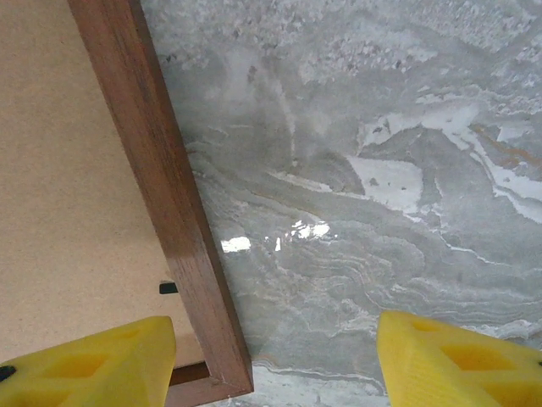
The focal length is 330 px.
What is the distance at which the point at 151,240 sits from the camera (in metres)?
0.127

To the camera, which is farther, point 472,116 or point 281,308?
point 281,308

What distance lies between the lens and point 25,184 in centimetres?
11.5

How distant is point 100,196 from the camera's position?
119mm

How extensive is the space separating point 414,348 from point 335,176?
69 millimetres

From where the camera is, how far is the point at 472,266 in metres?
0.149

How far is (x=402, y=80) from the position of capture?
0.378 feet

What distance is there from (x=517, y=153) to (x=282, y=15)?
106 mm

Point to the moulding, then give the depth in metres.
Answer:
(169, 203), 0.109 metres

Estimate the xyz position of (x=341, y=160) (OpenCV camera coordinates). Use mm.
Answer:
(26, -16, 124)

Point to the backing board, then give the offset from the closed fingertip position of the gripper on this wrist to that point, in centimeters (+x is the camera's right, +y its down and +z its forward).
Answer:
(67,186), offset (-7.4, -4.1, 2.3)

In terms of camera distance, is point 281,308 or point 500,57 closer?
point 500,57

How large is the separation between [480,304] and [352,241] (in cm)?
7.8

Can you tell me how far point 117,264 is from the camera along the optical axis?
0.129 metres

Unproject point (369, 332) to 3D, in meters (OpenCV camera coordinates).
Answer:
(0.046, 0.061, 0.157)

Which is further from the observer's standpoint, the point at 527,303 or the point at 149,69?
the point at 527,303

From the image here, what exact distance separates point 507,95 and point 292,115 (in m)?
0.081

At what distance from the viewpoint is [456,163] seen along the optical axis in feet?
0.424

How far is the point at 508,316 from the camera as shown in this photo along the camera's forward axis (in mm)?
163
